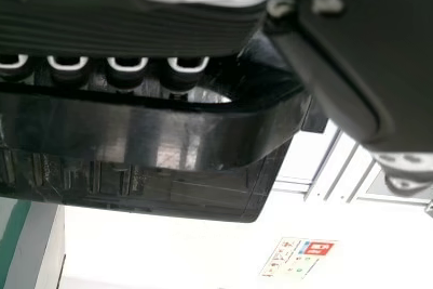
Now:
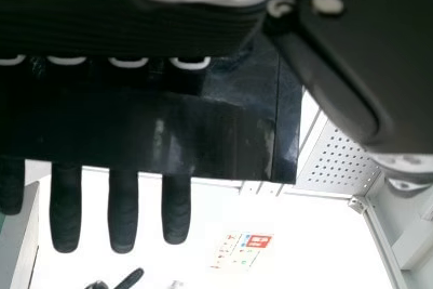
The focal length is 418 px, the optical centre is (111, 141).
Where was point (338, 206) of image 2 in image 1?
[414, 212]
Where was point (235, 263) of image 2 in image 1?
[291, 271]
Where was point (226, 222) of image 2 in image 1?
[284, 228]
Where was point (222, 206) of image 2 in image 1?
[282, 210]
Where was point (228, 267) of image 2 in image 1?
[282, 276]
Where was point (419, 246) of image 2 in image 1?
out of view
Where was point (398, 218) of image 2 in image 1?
out of view
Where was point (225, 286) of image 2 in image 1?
out of view
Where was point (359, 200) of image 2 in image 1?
out of view
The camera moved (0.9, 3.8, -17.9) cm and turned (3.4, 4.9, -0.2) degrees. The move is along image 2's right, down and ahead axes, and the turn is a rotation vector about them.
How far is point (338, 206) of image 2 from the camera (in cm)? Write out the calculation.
Match in image 1: (414, 212)
Lens distortion: too large to triangulate
Depth ~ 100.7 cm
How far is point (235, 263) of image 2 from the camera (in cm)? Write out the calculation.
Match in image 1: (291, 271)
Lens distortion: too large to triangulate
Depth ~ 124.2 cm
